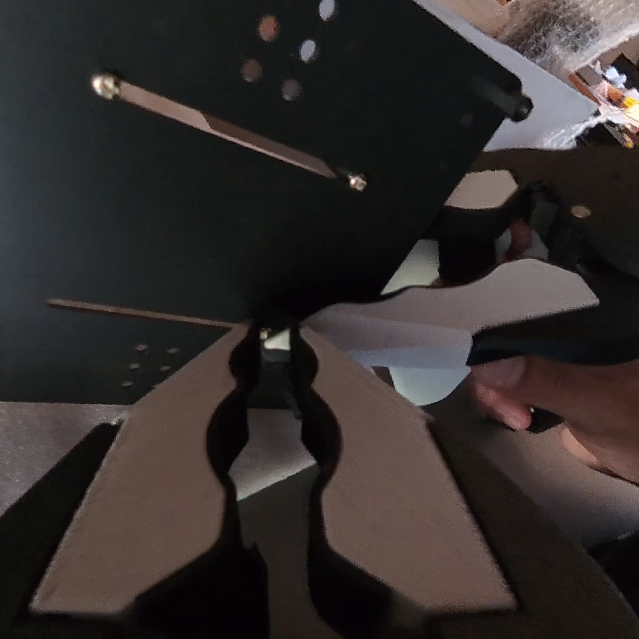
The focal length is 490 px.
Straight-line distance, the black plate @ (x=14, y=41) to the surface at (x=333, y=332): 104 mm.
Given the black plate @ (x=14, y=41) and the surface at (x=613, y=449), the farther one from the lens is the surface at (x=613, y=449).
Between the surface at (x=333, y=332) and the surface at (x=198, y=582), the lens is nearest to the surface at (x=198, y=582).
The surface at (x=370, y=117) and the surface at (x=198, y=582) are 109 mm apart.
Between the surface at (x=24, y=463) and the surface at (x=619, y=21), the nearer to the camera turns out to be the surface at (x=24, y=463).
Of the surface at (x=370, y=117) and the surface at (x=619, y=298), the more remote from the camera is the surface at (x=619, y=298).
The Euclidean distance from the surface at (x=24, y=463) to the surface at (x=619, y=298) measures 182 mm.
